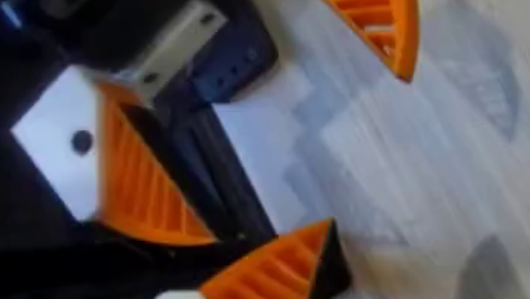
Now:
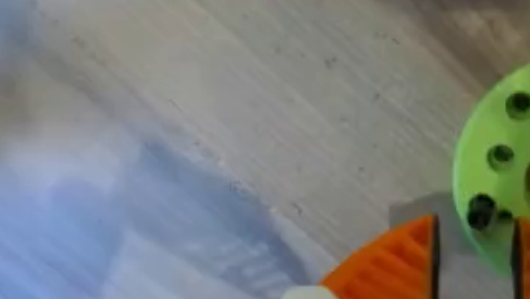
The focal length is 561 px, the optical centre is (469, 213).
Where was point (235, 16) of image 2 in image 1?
out of view
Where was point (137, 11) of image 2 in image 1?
out of view
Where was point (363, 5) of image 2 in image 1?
out of view
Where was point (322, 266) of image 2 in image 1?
out of view
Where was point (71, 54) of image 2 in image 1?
out of view
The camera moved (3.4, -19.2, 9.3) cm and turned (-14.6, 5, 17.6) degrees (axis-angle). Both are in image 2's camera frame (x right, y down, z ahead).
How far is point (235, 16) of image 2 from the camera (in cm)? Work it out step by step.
In image 1: out of view, so can't triangulate
Estimated depth ≈ 20.7 cm
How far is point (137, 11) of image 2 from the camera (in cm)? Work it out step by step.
In image 1: out of view, so can't triangulate
Estimated depth ≈ 21.1 cm
